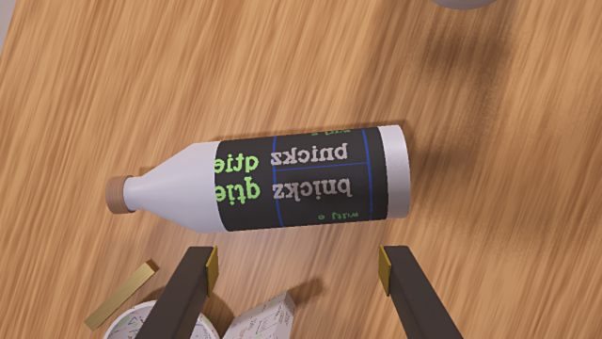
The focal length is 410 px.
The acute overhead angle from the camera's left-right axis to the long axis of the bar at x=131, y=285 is 44°.
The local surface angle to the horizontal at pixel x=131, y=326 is 52°.
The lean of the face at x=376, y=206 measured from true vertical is 51°.
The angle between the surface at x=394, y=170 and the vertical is 86°.
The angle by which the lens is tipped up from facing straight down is 4°.
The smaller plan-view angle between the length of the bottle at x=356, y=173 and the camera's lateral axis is 5°.
